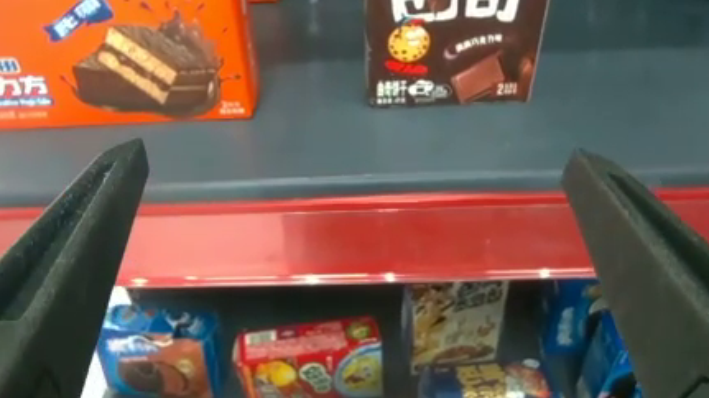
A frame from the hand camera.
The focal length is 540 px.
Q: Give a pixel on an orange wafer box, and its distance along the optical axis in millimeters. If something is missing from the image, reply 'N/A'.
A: (68, 25), 257 millimetres
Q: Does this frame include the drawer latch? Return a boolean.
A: False
